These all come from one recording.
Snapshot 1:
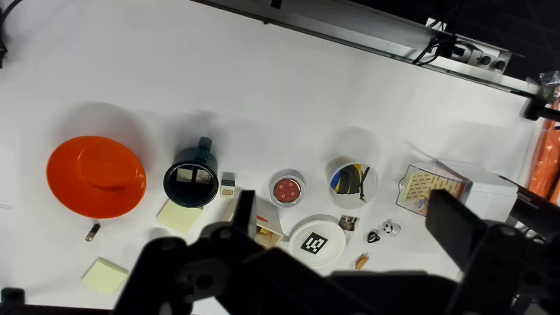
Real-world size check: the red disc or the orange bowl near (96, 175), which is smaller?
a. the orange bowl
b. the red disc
b
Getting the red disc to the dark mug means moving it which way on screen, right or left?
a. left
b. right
a
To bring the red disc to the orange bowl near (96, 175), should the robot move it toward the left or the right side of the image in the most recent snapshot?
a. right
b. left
b
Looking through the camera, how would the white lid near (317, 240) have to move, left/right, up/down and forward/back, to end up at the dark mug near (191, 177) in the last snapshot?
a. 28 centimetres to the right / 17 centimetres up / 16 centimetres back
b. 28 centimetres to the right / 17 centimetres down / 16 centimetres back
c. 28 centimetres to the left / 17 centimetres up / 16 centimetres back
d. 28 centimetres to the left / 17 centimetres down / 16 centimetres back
c
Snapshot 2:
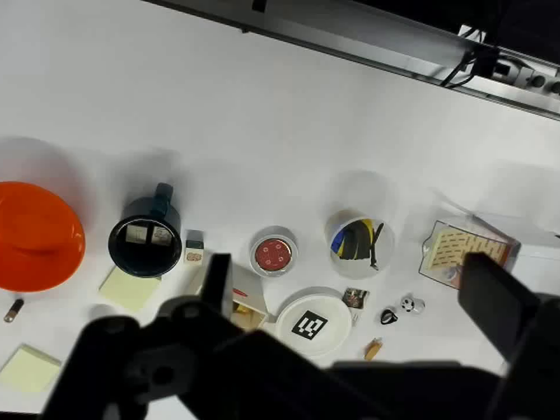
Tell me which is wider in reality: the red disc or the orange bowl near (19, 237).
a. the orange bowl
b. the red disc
a
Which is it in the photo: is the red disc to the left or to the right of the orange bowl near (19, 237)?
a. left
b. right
b
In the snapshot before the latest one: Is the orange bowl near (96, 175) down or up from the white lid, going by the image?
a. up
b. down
a
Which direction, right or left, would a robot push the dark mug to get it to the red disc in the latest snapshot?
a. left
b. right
b
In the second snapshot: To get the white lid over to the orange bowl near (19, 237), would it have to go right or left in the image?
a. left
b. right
a
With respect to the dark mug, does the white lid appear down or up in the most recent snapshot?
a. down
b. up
a
